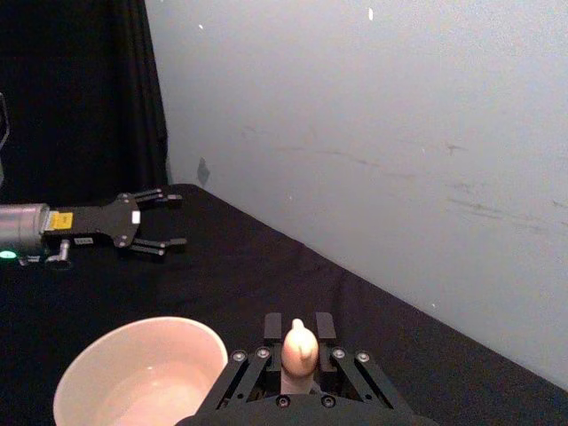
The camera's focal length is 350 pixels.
<question>Measure the surface at column 549, row 35 to the surface at column 36, row 162, straight line. A rough figure will do.</question>
<answer>approximately 101 cm</answer>
<question>Let me know the depth of the surface at column 500, row 342. A rough figure will do.</question>
<answer>approximately 40 cm</answer>
<question>need distance the surface at column 483, row 351 to the surface at column 350, row 232
A rough figure will do.</question>
<answer>approximately 23 cm</answer>
<question>Report the depth value at the surface at column 303, row 29. A rough figure will do.</question>
<answer>approximately 51 cm</answer>
<question>Which is closer to where the photo was taken from, the surface at column 350, row 232 or the surface at column 483, row 351?</question>
<answer>the surface at column 483, row 351</answer>
<question>For this image, determine the depth of the surface at column 36, row 162. A rough figure will do.</question>
<answer>approximately 86 cm</answer>
<question>70 cm — is the surface at column 320, row 82 closer than that to the camera?</question>
<answer>yes</answer>
